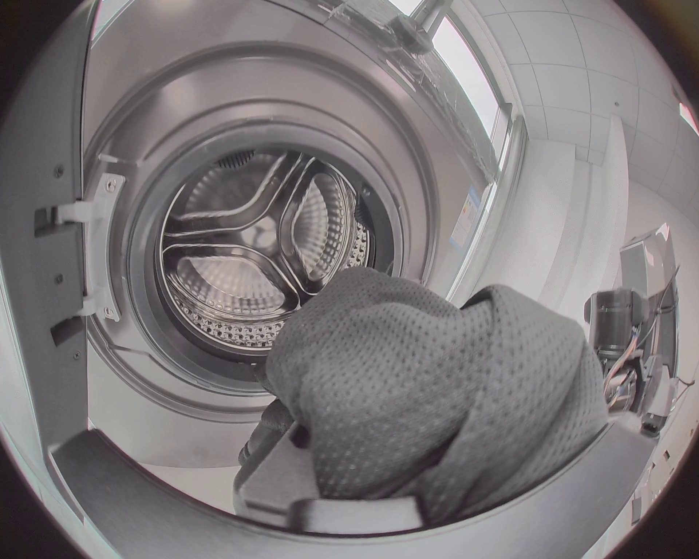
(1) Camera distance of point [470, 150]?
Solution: Around 23.1 cm
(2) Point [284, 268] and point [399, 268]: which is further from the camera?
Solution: Point [284, 268]
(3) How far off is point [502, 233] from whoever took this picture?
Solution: Around 179.0 cm
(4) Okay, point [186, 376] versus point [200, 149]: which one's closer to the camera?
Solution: Point [200, 149]
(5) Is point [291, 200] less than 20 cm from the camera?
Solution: Nope
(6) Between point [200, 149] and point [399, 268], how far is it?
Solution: Around 25.7 cm
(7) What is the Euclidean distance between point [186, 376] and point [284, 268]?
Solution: Around 34.7 cm
